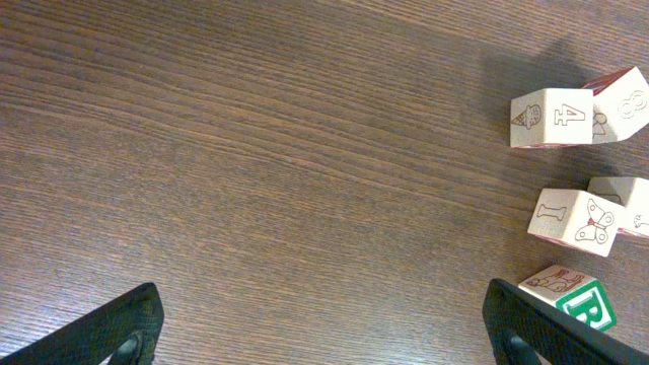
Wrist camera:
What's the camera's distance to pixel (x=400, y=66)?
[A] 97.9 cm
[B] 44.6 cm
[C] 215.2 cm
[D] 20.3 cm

D

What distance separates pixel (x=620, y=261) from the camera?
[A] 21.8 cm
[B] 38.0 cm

A

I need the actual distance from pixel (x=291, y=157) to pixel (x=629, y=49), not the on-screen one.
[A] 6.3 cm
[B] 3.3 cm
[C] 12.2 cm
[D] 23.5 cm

D

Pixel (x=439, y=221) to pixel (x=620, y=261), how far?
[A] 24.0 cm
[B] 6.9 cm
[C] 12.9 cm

C

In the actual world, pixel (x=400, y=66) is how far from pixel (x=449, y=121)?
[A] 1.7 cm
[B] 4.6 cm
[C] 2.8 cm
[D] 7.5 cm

B

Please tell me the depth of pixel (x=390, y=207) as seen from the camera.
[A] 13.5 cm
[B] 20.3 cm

B

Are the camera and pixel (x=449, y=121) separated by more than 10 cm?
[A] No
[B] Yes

B

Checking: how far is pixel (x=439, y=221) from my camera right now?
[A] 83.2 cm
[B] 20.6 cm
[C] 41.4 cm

B

